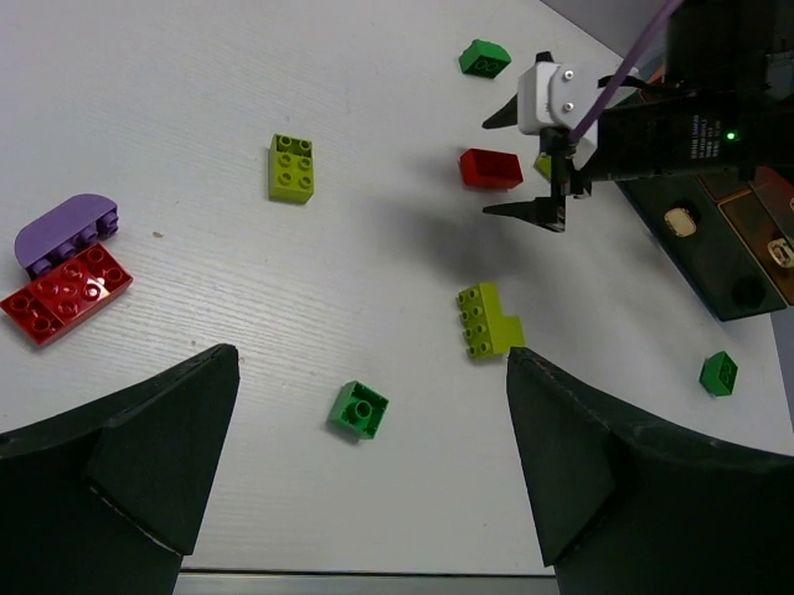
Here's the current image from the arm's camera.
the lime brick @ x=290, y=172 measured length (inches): 2.0
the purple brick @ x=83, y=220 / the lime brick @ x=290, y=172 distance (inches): 5.9
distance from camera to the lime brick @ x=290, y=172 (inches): 15.1
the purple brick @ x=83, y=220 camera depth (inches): 11.4
